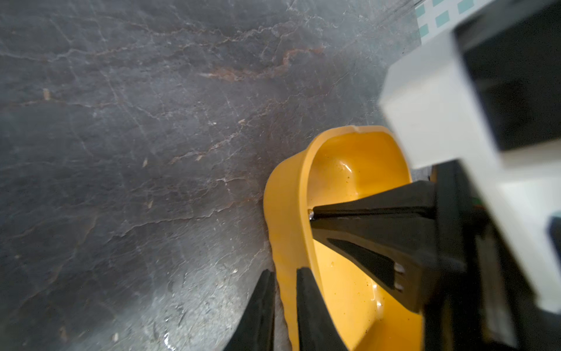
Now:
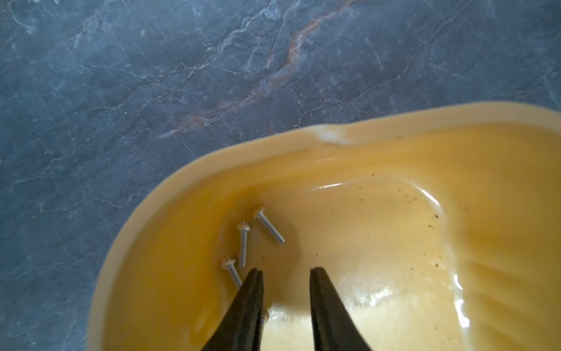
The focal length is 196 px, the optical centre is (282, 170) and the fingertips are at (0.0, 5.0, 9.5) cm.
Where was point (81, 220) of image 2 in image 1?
[110, 121]
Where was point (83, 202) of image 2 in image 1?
[114, 105]
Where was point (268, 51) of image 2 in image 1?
[272, 52]
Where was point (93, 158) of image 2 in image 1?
[131, 67]
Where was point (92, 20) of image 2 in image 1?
out of view
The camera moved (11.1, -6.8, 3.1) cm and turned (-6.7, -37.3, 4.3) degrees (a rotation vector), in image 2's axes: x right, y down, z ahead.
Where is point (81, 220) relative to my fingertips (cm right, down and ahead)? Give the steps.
Same point in image 1: (110, 121)
Lens distortion: small
Corrected for the turn = (110, 121) rotated by (6.7, 37.3, -4.3) degrees = (264, 117)
Parallax in x = 264 - 81 = 183 px
Pixels from centre = 264 - 282 = -18 px
Depth = (focal length × move right - pixels from centre × move ahead) / parallax = (196 × 11.1 - (-18) × 3.1) / 183 = (2175.6 - (-55.8)) / 183 = 2231.4 / 183 = 12.2 cm
Right of the camera ≈ -12.6 cm
Down from the camera ≈ 2.9 cm
Offset = (right, down, depth) - fingertips = (-12.6, 2.9, 12.2) - (0.0, 5.0, 9.5) = (-12.6, -2.1, 2.7) cm
Between the fingers? no
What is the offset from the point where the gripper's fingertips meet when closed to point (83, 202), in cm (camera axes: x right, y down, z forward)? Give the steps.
Same point in image 1: (114, 105)
Lens distortion: small
Corrected for the turn = (114, 105) rotated by (6.7, 37.3, -4.3) degrees = (264, 104)
Parallax in x = 264 - 83 = 181 px
Pixels from centre = 264 - 282 = -18 px
Depth = (focal length × move right - pixels from centre × move ahead) / parallax = (196 × 11.1 - (-18) × 3.1) / 181 = (2175.6 - (-55.8)) / 181 = 2231.4 / 181 = 12.3 cm
Right of the camera = (x - centre x) × depth / focal length = (83 - 282) × 12.3 / 196 = -12.5 cm
Down from the camera = (y - centre y) × depth / focal length = (202 - 170) × 12.3 / 196 = 2.0 cm
Offset = (right, down, depth) - fingertips = (-12.5, 2.0, 12.3) - (0.0, 5.0, 9.5) = (-12.5, -3.0, 2.8) cm
Between the fingers? no
